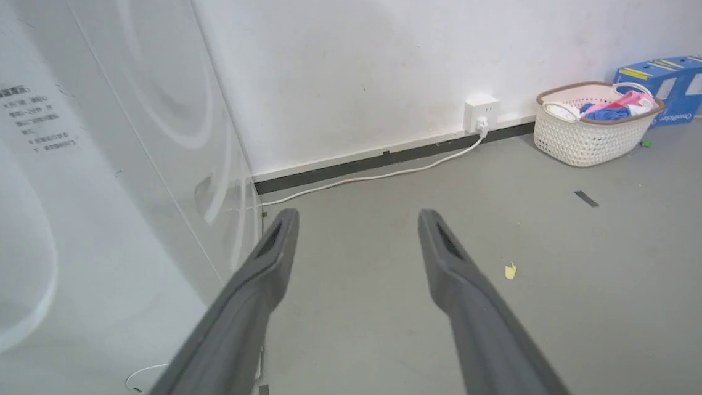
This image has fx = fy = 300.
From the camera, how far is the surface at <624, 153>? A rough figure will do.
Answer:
about 83 centimetres
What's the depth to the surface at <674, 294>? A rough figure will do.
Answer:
about 52 centimetres
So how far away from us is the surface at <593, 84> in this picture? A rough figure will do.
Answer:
about 90 centimetres
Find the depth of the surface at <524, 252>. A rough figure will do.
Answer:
about 64 centimetres
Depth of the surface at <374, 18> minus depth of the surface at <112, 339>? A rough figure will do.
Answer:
about 37 centimetres
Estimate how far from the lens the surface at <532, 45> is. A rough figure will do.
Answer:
about 82 centimetres
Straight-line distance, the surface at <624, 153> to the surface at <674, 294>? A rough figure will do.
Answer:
about 46 centimetres
